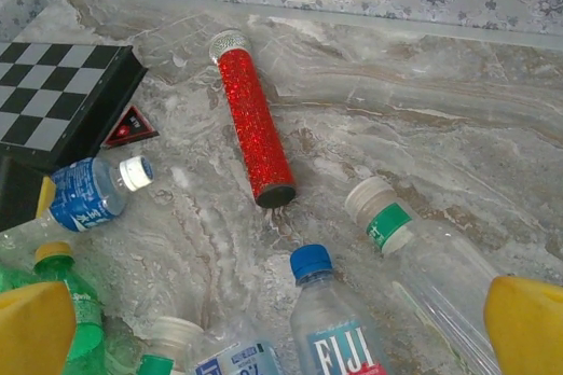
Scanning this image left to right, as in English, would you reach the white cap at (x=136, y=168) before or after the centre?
before
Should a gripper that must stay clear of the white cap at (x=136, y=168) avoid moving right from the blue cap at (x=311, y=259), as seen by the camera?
no
